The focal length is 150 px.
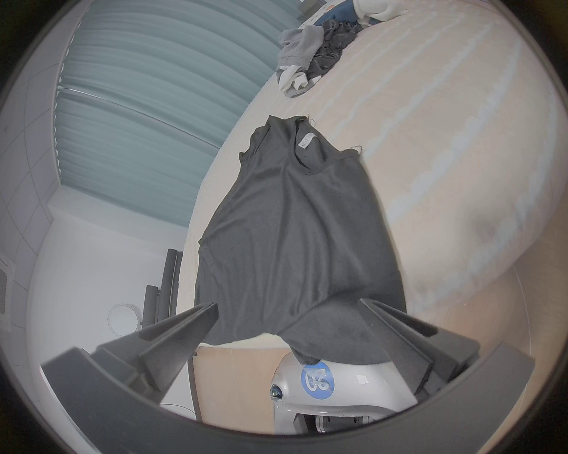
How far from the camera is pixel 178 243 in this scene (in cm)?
228.5

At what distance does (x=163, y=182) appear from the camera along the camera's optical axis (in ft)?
5.561

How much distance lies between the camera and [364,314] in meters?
0.080

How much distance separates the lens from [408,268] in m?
0.096

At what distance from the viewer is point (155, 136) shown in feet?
3.974

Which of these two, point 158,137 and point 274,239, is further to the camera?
point 158,137

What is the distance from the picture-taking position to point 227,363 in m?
0.952

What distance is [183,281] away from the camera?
75.9 centimetres

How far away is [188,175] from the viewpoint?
5.657ft

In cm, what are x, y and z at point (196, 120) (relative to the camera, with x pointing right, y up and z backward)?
(-87.9, 107.9, -123.2)

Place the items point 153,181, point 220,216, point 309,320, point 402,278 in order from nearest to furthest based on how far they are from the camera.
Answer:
point 402,278 → point 309,320 → point 220,216 → point 153,181

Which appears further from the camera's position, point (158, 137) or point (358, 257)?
point (158, 137)

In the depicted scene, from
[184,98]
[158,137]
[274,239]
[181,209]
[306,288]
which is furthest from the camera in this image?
[181,209]

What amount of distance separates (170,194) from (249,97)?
1.653m

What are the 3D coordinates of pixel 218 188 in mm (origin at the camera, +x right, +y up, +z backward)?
(-305, 178, -671)

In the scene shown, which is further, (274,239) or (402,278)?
(274,239)

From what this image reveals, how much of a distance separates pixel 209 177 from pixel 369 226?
1.274 meters

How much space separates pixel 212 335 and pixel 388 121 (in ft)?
1.755

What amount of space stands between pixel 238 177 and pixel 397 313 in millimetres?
469

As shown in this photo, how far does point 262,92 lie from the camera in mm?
779

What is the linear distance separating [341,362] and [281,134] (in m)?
0.375

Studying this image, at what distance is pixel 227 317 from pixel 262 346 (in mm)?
111

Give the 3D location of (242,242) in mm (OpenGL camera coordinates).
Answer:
(-84, -32, -306)
